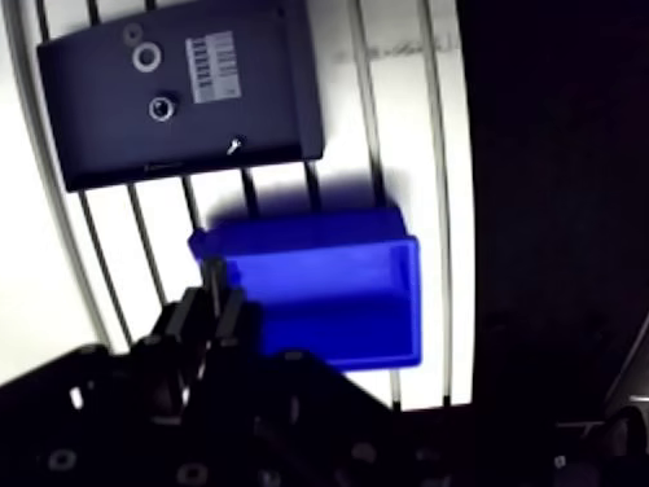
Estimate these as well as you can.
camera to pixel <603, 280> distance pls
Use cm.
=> 137.9 cm
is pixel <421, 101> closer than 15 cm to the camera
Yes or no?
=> no
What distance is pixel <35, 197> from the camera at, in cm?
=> 38.2 cm
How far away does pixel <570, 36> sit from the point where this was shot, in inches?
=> 42.7 in
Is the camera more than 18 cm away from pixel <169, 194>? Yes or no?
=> yes
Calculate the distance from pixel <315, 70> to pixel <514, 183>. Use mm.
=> 1063 mm
